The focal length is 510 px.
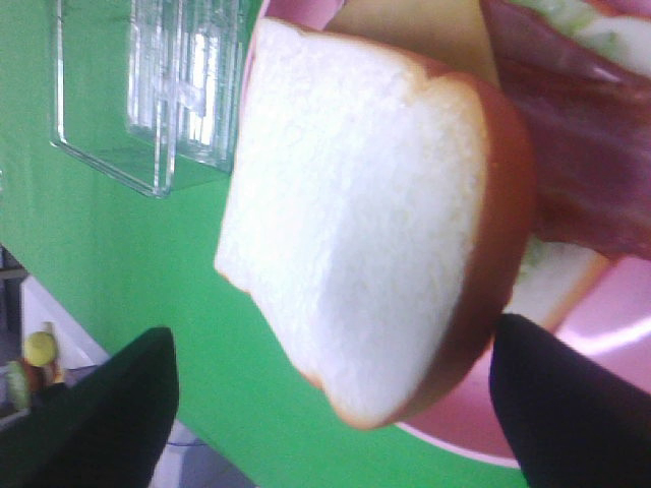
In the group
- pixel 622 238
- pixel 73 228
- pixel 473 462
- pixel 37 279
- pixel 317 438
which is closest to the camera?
pixel 622 238

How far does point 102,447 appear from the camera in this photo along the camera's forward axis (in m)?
0.084

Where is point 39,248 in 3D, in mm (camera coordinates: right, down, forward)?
(-288, 23, 517)

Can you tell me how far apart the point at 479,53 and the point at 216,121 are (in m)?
0.181

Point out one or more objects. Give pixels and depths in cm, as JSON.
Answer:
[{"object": "reddish-pink bacon strip", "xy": [580, 154], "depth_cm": 13.7}]

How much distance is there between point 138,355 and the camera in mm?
100

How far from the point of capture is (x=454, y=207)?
0.354 feet

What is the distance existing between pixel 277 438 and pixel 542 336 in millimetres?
243

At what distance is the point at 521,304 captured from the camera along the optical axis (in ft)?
0.558

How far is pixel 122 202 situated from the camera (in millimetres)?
389

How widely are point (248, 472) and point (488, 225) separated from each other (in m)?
0.296

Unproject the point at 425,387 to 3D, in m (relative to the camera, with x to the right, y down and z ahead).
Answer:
(0.024, 0.038, 0.120)

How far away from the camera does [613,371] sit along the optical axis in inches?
6.59

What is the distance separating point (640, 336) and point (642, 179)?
60 millimetres

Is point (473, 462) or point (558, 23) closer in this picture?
point (558, 23)

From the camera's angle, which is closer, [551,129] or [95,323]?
[551,129]

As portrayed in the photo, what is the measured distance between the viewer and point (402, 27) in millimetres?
163

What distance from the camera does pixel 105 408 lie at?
0.085 m
